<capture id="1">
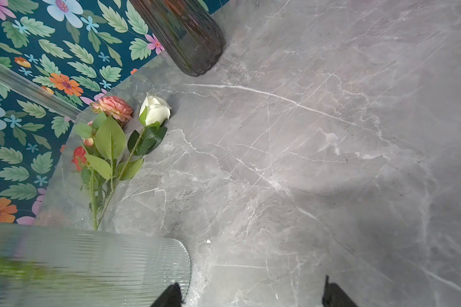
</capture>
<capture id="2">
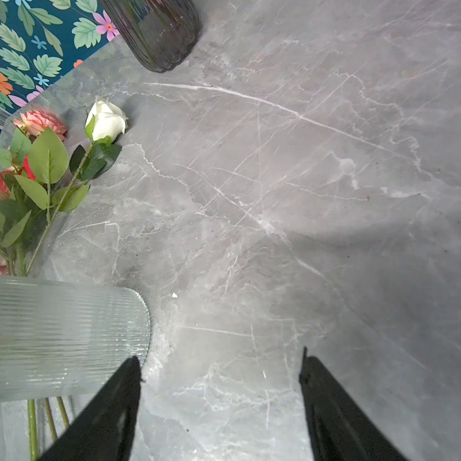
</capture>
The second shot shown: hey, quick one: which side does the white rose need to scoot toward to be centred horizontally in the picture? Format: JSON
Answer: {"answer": "right"}
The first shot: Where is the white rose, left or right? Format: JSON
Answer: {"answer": "left"}
